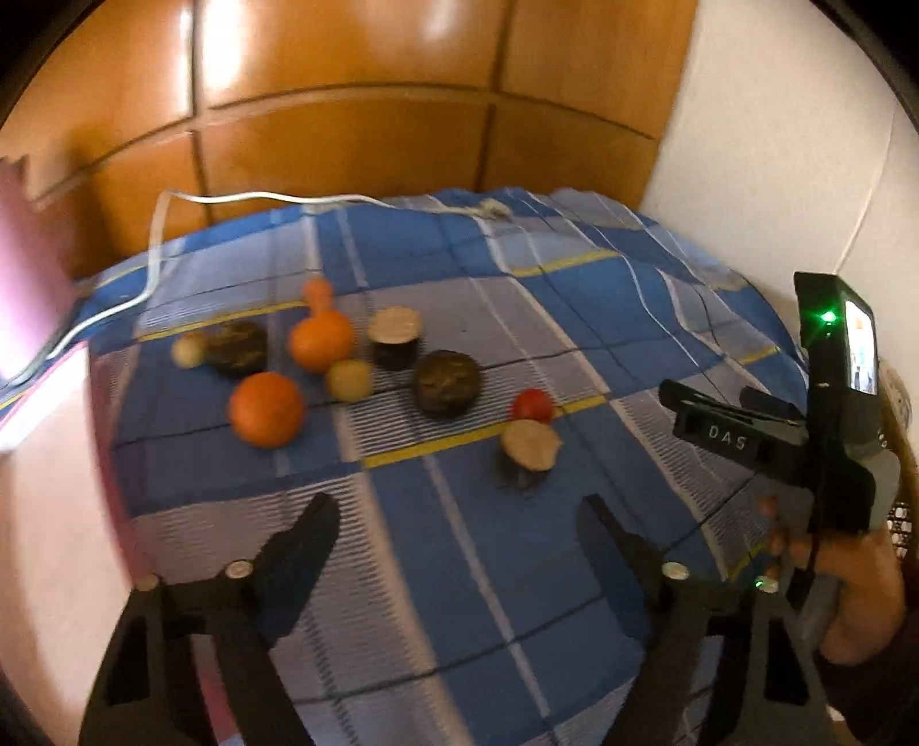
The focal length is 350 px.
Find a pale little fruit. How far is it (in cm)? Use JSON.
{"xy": [188, 349], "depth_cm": 18.5}
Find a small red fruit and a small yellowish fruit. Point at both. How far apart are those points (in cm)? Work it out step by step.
Small red fruit: pixel (533, 405), depth ≈ 18.9 cm
Small yellowish fruit: pixel (349, 379), depth ≈ 18.7 cm
Offset across the image ≈ 10.1 cm
Depth offset = 18.9 - 18.7 = 0.2 cm
Total distance = √(offset across the image² + depth offset²) = √(10.1² + 0.2²) = 10.1 cm
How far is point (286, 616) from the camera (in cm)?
6.5
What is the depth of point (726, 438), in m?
0.130
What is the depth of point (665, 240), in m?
0.458
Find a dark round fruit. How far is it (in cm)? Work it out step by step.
Position in the image: (447, 383)
Edge pixels: (410, 377), (481, 394)
Apparent span = √((481 - 410)² + (394 - 377)²) = 73 px
Actual span ≈ 4.0 cm
Depth = focal length × actual span / apparent span = 350 × 4.0 / 73 = 19.2 cm
